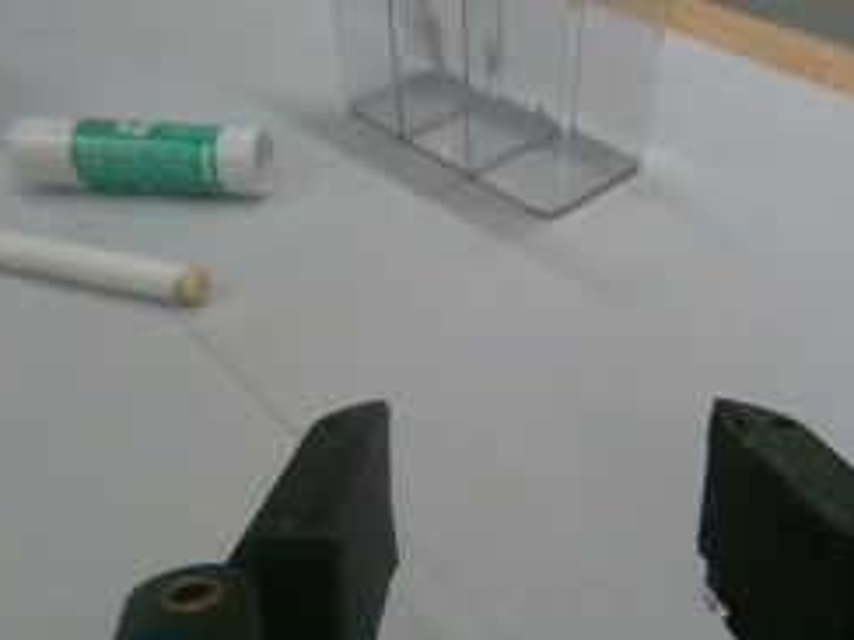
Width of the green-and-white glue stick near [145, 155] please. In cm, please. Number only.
2.5
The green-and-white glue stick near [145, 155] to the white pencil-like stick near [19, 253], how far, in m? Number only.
0.057
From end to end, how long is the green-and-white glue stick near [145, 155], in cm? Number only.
10.0
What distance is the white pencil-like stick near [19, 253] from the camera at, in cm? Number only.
25.8
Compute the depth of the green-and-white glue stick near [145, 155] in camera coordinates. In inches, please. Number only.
11.0
